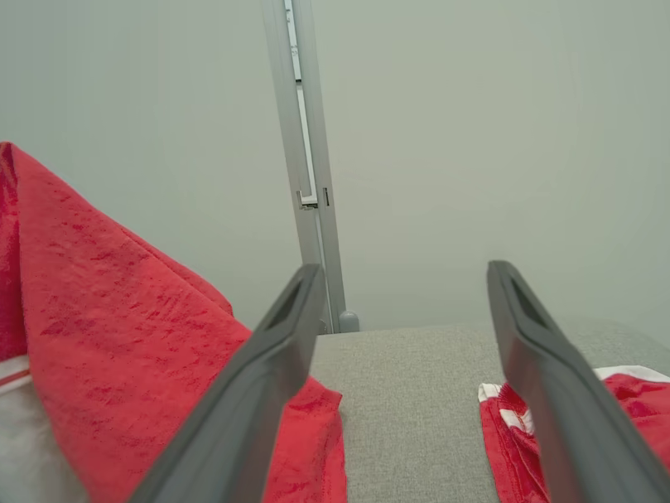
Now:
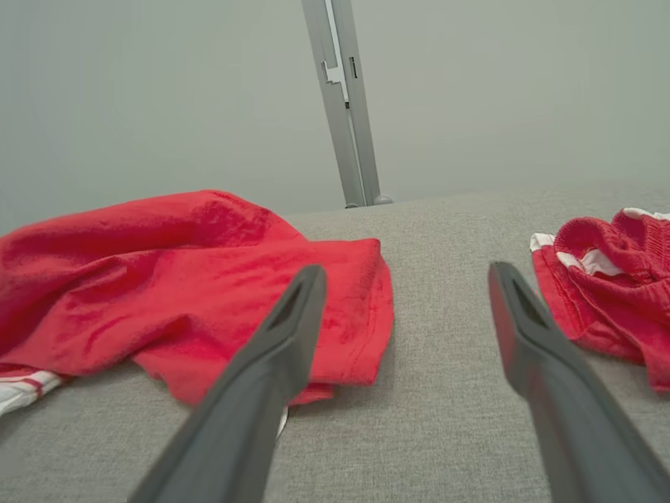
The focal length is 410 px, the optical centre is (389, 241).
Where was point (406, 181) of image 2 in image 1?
[370, 299]
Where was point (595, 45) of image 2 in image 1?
[540, 187]
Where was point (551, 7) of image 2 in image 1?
[500, 154]
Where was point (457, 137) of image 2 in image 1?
[419, 261]
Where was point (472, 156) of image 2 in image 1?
[433, 278]
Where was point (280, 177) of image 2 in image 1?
[247, 292]
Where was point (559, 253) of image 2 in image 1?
[502, 410]
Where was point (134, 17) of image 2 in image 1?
[123, 142]
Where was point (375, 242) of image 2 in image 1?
[334, 397]
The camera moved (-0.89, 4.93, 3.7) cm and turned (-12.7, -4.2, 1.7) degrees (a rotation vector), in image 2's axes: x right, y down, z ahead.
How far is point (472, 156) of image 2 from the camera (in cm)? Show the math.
In image 1: (433, 278)
Lens distortion: small
With the camera's turn undone = (433, 278) rotated by (12.7, 4.2, -1.7) degrees = (464, 185)
Shift in y = 185 - 156 = 29 px
Pixels from centre = 185 - 241 = -56 px
Depth = (focal length * move down - pixels from centre * move ahead) / shift = (410 * 4.93 - (-56) * 3.7) / 29 = (2021.3 - (-207.2)) / 29 = 2228.5 / 29 = 76.8 cm
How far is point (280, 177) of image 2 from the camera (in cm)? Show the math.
In image 1: (247, 292)
Lens distortion: small
With the camera's turn undone = (247, 292) rotated by (12.7, 4.2, -1.7) degrees = (281, 204)
Shift in y = 204 - 177 = 27 px
Pixels from centre = 204 - 241 = -37 px
Depth = (focal length * move down - pixels from centre * move ahead) / shift = (410 * 4.93 - (-37) * 3.7) / 27 = (2021.3 - (-136.9)) / 27 = 2158.2 / 27 = 79.9 cm
